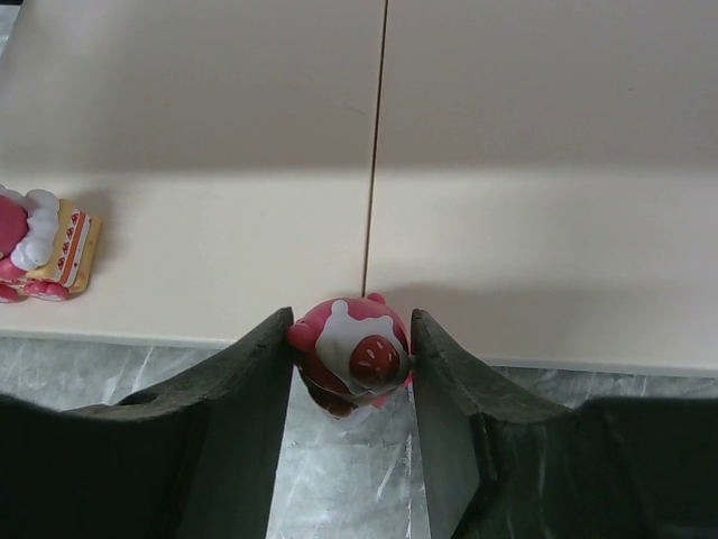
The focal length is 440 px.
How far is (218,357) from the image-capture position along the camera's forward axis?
0.329 ft

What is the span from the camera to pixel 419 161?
199mm

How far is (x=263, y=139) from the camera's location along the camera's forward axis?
0.704 feet

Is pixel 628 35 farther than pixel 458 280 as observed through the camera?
Yes

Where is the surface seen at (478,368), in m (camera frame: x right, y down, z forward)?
(0.024, 0.022, 0.094)

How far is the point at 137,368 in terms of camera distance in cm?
21.6

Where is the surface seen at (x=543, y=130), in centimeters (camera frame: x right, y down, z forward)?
(7.8, -6.1, 19.5)

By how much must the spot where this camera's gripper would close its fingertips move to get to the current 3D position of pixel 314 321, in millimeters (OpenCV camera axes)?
(-10, -2, -19)

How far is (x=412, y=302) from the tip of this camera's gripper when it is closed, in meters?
0.039

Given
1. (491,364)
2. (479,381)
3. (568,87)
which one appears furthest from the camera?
(568,87)

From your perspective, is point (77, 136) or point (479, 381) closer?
point (479, 381)

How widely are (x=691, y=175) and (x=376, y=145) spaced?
13.3 centimetres

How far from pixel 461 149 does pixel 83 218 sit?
0.176m

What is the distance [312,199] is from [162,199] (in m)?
0.075

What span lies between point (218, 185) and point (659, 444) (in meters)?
0.207

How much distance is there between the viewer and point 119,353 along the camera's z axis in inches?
8.63

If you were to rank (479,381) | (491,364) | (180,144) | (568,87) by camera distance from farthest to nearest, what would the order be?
(180,144) → (568,87) → (491,364) → (479,381)

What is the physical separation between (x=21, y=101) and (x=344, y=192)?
198mm

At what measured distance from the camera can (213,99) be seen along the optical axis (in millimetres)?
227

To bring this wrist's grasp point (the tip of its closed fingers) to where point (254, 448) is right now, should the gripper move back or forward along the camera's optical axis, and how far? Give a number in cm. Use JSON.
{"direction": "back", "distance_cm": 5.0}

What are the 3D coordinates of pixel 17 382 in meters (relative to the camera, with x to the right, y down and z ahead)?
(-0.178, 0.059, 0.222)

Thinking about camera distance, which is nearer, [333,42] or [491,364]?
[491,364]

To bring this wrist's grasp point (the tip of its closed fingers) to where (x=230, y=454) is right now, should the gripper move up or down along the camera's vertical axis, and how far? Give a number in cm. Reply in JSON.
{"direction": "down", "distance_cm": 1.7}

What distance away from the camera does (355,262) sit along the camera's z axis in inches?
7.42

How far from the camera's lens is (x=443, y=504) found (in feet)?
0.277

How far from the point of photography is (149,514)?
0.060 meters

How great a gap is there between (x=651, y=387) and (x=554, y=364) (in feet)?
0.164
